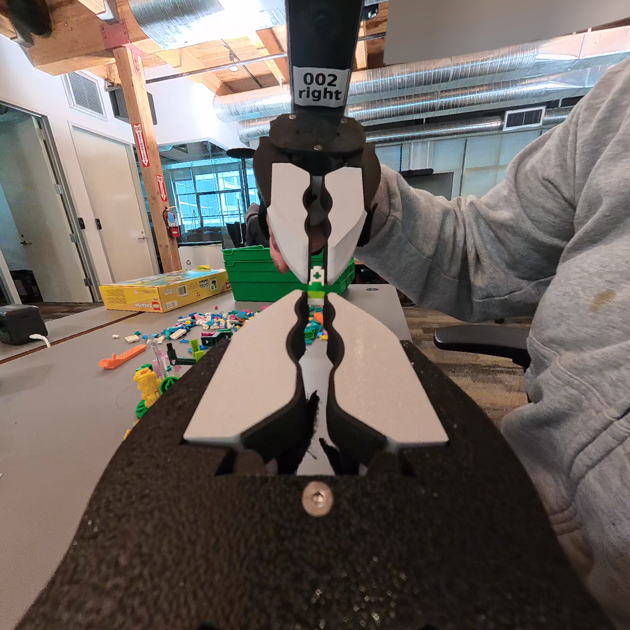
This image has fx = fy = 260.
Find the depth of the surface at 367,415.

Roughly 0.069 m

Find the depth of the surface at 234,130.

Roughly 4.997 m

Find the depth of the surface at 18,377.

Roughly 0.342 m

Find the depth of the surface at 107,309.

Roughly 0.659 m

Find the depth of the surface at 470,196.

Roughly 0.328 m

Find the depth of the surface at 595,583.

Roughly 0.147 m

